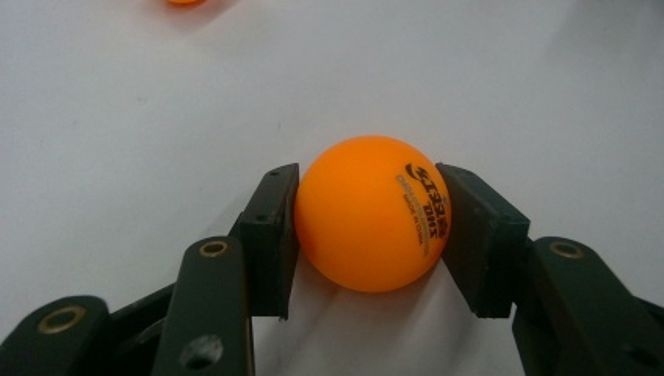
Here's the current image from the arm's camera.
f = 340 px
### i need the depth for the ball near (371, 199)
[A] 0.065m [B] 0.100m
A

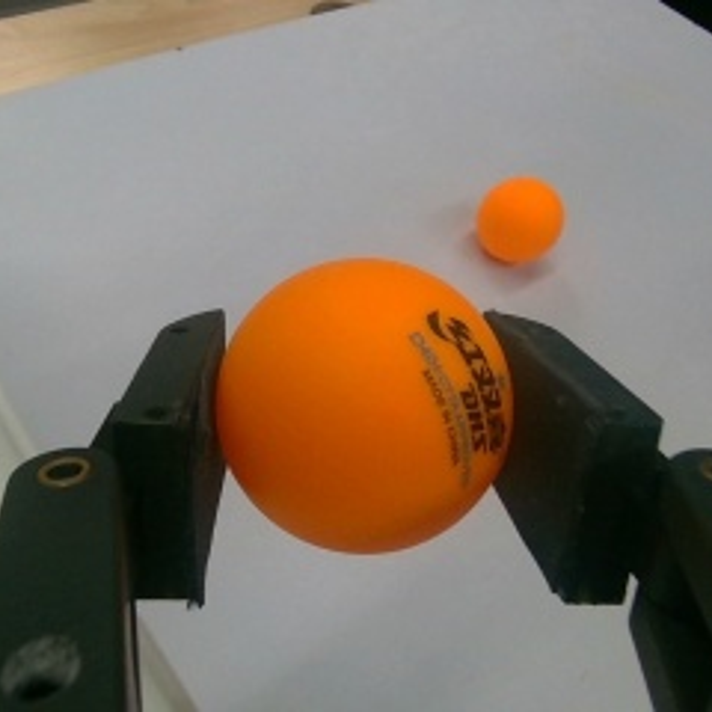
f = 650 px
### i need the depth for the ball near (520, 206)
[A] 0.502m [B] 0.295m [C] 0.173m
B

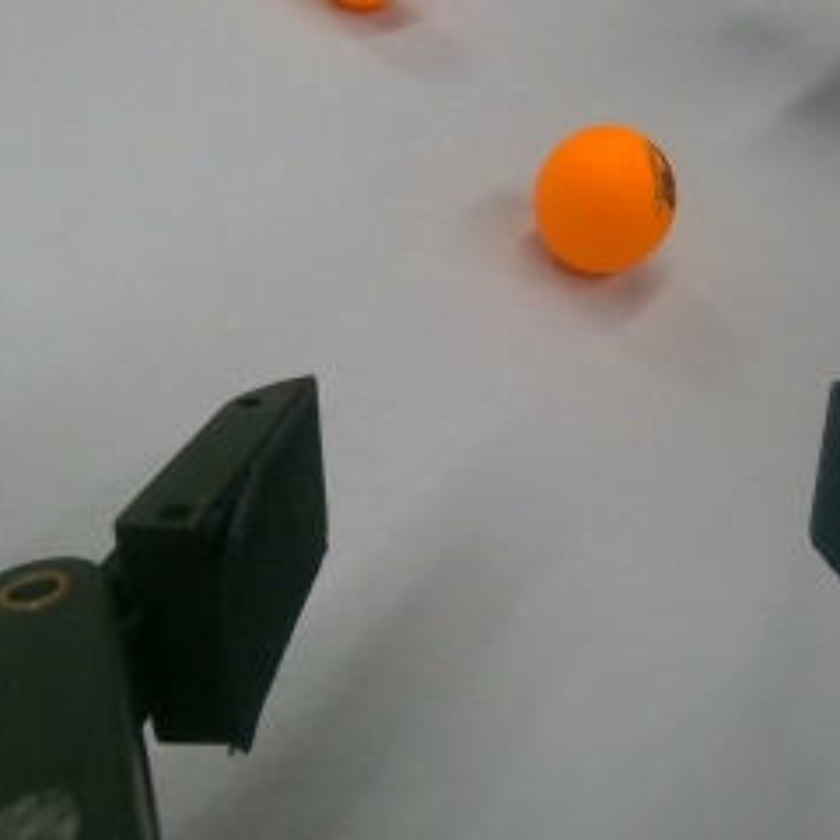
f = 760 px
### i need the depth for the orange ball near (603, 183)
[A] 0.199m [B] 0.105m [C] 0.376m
A

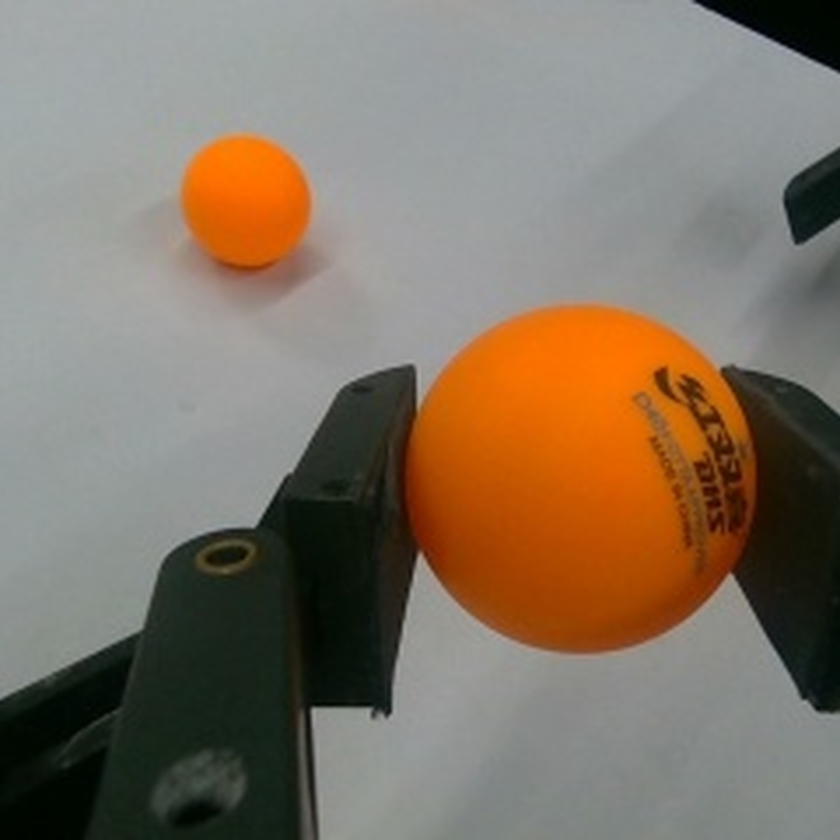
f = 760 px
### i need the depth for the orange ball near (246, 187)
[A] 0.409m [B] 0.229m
B

